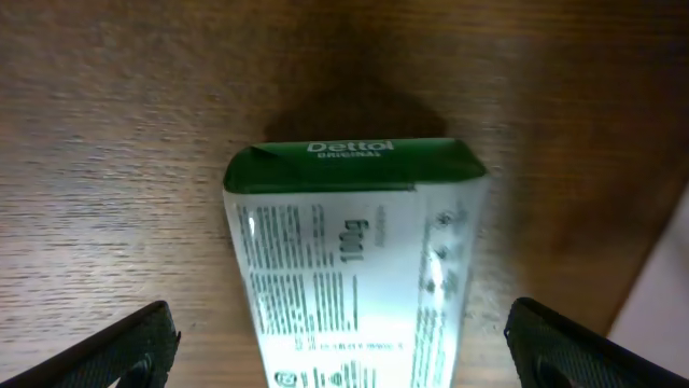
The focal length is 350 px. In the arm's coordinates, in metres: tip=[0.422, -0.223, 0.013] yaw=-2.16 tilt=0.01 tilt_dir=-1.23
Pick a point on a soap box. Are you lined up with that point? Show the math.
Soap box: pixel (356, 259)
Where the gripper would land: (341, 318)
Offset right in the picture ≈ 0.003 m
Offset up in the picture ≈ 0.026 m
Picture right, in the arm's axes = (cos(yaw), sin(yaw)) = (cos(-2.16), sin(-2.16)) = (-0.556, -0.831)
Picture up, in the arm's axes = (-sin(yaw), cos(yaw)) = (0.831, -0.556)
Move = offset right × picture right + offset up × picture up = 0.003 × (-0.556, -0.831) + 0.026 × (0.831, -0.556) = (0.020, -0.017) m
Target = tip + move = (0.422, -0.223) + (0.020, -0.017) = (0.442, -0.240) m
Distance to move = √(0.020² + (-0.017)²) = 0.026 m
Lined up (within 0.02 m)? 0.026 ≥ 0.02, so no
